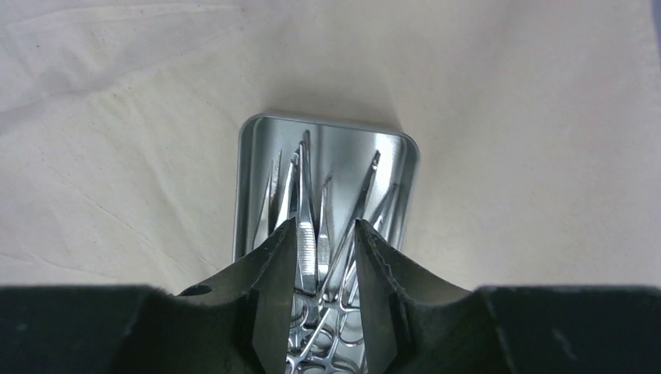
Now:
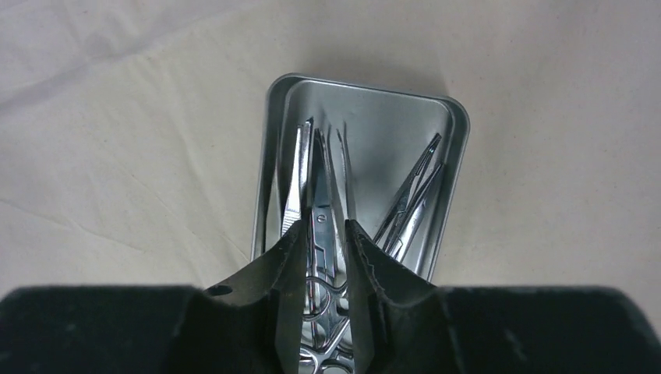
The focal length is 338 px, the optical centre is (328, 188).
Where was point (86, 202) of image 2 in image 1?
[50, 236]
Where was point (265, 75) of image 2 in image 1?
[233, 109]
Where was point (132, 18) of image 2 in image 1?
[93, 54]
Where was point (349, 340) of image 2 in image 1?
[326, 343]
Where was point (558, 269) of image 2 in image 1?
[494, 262]
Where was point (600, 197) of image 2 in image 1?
[522, 202]
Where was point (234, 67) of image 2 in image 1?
[202, 101]
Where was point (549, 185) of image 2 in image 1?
[483, 195]
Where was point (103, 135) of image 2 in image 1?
[66, 169]
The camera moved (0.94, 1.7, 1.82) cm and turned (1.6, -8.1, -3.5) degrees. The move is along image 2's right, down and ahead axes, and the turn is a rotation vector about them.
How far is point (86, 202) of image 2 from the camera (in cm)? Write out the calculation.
Same point in image 1: (50, 236)
Lens distortion: small
Corrected for the turn = (50, 236) rotated by (-1.6, 8.1, 3.5) degrees = (119, 226)
Parallax in x = 119 - 86 = 33 px
Pixels from centre = 119 - 328 = -209 px
Depth = (focal length * move right - pixels from centre * move ahead) / parallax = (338 * 0.94 - (-209) * 1.82) / 33 = (317.72 - (-380.38)) / 33 = 698.1 / 33 = 21.2 cm
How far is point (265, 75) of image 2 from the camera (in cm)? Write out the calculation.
Same point in image 1: (233, 109)
Lens distortion: small
Corrected for the turn = (233, 109) rotated by (-1.6, 8.1, 3.5) degrees = (288, 117)
Parallax in y = 117 - 75 = 42 px
Pixels from centre = 117 - 188 = -71 px
Depth = (focal length * move down - pixels from centre * move ahead) / parallax = (338 * 1.7 - (-71) * 1.82) / 42 = (574.6 - (-129.22)) / 42 = 703.82 / 42 = 16.8 cm
